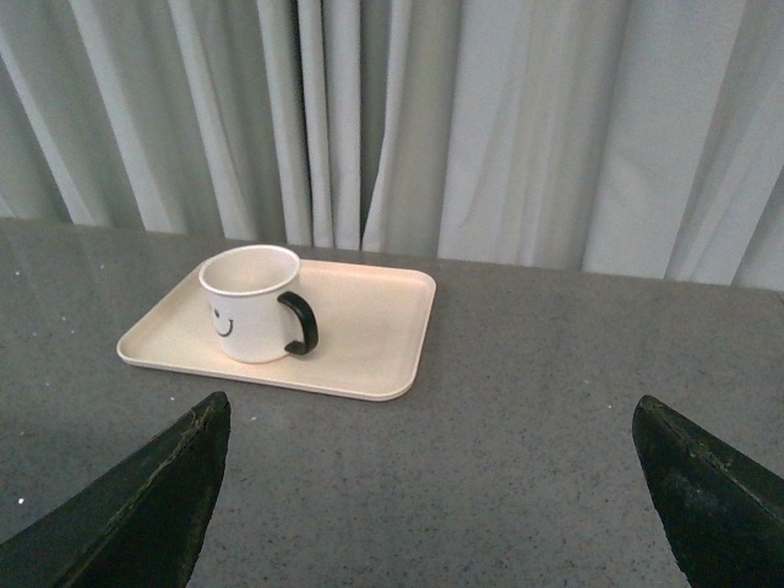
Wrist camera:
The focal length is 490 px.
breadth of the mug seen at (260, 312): 8 centimeters
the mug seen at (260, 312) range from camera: 44 centimeters
